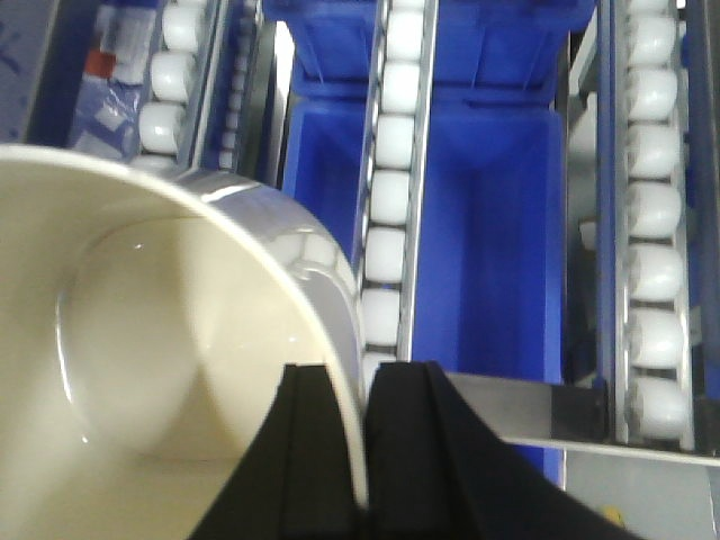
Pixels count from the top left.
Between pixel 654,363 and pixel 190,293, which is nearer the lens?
pixel 190,293
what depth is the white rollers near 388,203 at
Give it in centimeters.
33.6
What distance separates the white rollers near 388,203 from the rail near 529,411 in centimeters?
14.9
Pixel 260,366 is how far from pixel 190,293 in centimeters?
3.2
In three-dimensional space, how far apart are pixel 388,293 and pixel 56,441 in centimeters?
19.4
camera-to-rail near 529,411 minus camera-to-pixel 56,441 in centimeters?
16.8
